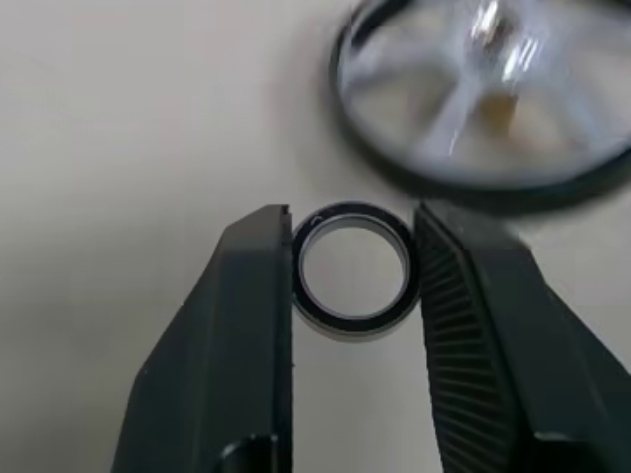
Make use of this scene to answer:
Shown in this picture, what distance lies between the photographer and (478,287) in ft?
0.24

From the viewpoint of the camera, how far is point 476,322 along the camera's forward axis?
7.0cm

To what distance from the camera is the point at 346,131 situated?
0.17 metres

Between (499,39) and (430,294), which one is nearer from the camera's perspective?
(430,294)

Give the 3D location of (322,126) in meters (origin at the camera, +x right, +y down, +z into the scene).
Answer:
(0.002, -0.028, 0.173)

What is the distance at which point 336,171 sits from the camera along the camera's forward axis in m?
0.17

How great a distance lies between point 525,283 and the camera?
73 millimetres

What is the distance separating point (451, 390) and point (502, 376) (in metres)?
0.01

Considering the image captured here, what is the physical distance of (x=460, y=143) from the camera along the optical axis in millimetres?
174

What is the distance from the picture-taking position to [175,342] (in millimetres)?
70

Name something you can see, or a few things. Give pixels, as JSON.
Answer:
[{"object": "small ring", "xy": [353, 267]}]

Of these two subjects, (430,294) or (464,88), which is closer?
(430,294)

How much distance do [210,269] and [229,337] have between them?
12mm

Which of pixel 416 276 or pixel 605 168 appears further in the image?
pixel 605 168

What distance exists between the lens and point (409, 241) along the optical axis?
95mm

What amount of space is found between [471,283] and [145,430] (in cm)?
3.5

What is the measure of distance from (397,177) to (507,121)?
1.46 inches

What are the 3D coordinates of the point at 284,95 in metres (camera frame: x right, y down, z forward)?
(-0.008, -0.037, 0.178)
